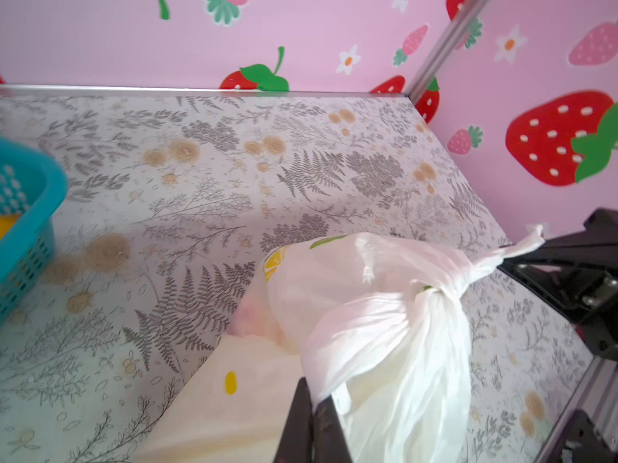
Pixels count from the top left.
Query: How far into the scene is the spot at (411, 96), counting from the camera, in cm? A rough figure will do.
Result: 77 cm
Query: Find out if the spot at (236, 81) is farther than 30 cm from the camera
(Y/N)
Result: Y
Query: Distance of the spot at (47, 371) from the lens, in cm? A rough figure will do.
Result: 24 cm
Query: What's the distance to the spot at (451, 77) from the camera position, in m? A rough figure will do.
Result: 0.69 m
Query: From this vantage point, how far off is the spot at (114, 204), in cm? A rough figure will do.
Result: 33 cm
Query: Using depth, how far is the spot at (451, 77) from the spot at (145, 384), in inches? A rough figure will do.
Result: 34 in
